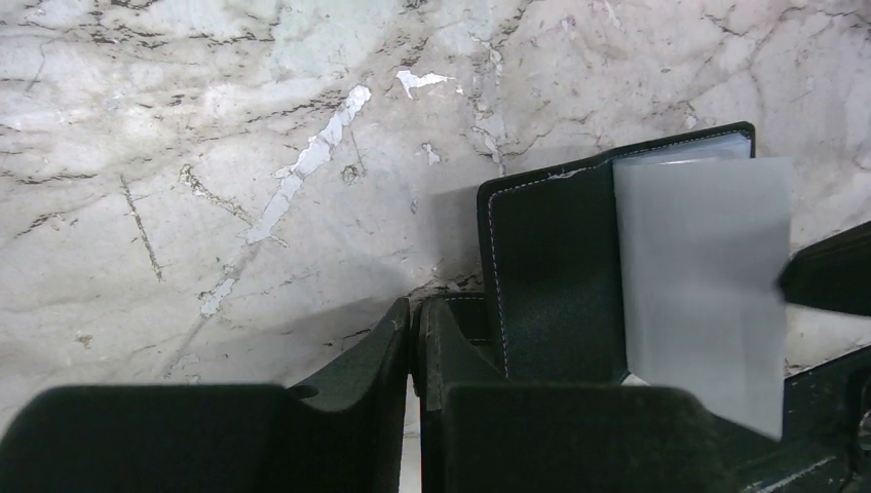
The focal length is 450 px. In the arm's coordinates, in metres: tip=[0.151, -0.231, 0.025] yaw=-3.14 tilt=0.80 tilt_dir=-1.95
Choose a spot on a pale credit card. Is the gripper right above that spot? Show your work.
Pale credit card: pixel (705, 288)
Where the gripper would land: (403, 296)
Offset right in the image ≈ 0.094 m
Offset up in the image ≈ 0.006 m
Image right, in the arm's axes = (cos(yaw), sin(yaw)) = (cos(-3.14), sin(-3.14)) = (-1.000, -0.002)
Image up, in the arm's axes = (-sin(yaw), cos(yaw)) = (0.002, -1.000)
Move = offset right * image right + offset up * image up = 0.094 * (-1.000, -0.002) + 0.006 * (0.002, -1.000) = (-0.094, -0.006) m
Target = tip + move = (0.151, -0.231) + (-0.094, -0.006) = (0.057, -0.237) m
Length of the move = sqrt((-0.094)^2 + (-0.006)^2) = 0.094 m
Lined up (within 0.02 m)? 0.094 >= 0.02, so no
